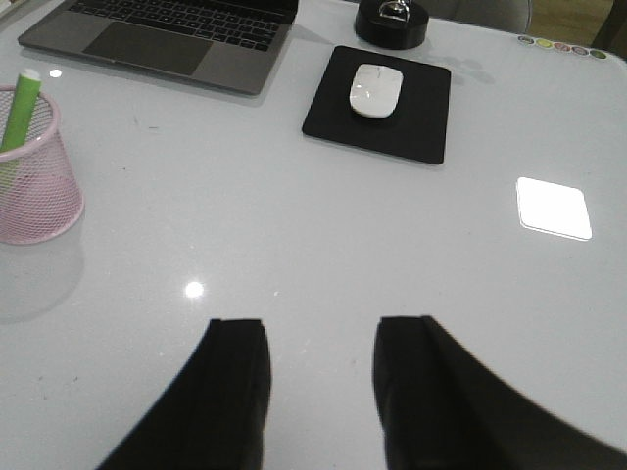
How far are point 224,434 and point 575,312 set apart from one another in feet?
1.418

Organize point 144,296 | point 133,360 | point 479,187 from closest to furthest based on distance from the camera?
1. point 133,360
2. point 144,296
3. point 479,187

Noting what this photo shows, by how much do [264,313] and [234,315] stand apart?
24 millimetres

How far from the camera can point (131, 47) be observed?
60.5cm

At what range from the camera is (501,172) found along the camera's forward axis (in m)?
0.542

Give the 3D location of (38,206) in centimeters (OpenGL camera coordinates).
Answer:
(-21.9, 1.4, -39.2)

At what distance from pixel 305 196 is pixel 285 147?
0.076 metres

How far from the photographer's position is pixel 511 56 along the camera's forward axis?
2.351 ft

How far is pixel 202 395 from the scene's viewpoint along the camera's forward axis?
3.31 inches

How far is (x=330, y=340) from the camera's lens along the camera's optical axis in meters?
0.383

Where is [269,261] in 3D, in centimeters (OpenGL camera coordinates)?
(-3.6, -3.4, -42.6)

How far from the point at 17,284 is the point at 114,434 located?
0.497ft

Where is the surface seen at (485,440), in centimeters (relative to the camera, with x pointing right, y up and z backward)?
(2.5, -3.1, -7.1)

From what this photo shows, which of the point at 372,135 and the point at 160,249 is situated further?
the point at 372,135

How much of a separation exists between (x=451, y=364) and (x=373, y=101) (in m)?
0.513

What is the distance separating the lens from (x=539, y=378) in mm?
382

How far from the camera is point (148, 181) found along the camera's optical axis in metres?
0.474

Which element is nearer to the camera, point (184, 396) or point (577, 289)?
point (184, 396)

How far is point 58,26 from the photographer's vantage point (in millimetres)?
617

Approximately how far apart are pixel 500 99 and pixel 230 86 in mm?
350

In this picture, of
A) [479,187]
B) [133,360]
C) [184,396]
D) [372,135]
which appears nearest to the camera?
[184,396]

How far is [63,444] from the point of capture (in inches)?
12.39

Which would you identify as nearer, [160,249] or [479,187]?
[160,249]
